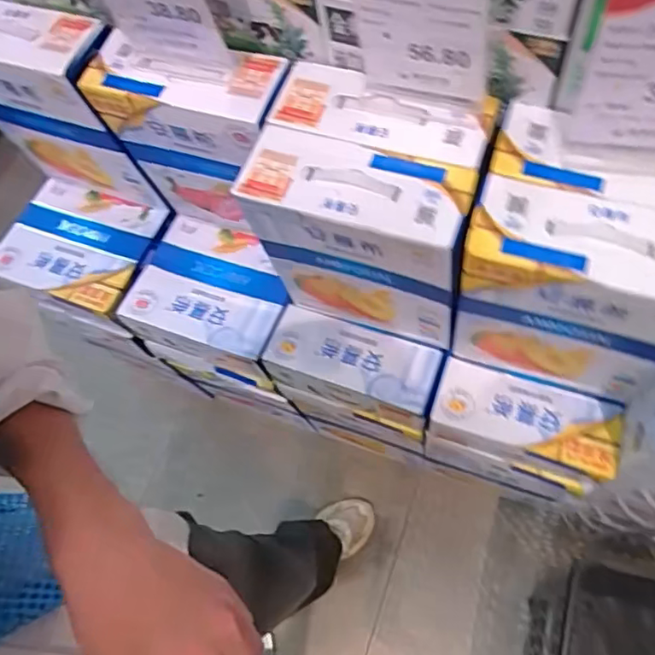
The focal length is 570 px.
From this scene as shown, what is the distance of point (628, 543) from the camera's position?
45.15 inches

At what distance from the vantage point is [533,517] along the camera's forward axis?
49.84 inches

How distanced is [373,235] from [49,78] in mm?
531

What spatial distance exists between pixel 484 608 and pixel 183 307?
0.895m

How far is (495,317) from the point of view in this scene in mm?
710

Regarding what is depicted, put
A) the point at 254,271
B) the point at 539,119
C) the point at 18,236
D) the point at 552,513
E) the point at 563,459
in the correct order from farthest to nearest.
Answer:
the point at 552,513, the point at 18,236, the point at 254,271, the point at 563,459, the point at 539,119

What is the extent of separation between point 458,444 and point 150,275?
0.615m

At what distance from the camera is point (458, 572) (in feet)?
4.126

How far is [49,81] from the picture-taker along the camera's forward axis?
2.707 ft

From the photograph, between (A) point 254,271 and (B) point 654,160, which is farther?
(A) point 254,271

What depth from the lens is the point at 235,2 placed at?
2.328ft

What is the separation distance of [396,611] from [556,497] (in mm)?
450

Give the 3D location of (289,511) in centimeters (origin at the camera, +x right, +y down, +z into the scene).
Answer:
(-8.1, 41.9, 134.0)

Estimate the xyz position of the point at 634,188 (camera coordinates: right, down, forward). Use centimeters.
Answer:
(33.7, -15.3, 58.7)

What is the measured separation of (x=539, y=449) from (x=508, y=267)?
0.347m

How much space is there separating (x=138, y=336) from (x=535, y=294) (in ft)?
2.441

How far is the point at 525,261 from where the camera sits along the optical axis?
0.571 meters

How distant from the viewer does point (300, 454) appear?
1.400 meters

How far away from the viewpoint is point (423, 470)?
1310mm

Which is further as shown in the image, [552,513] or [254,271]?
[552,513]

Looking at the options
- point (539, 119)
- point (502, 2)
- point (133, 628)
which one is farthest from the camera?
point (539, 119)

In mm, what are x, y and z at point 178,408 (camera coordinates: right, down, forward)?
(-364, 200, 1479)

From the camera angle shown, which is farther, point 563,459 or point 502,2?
point 563,459
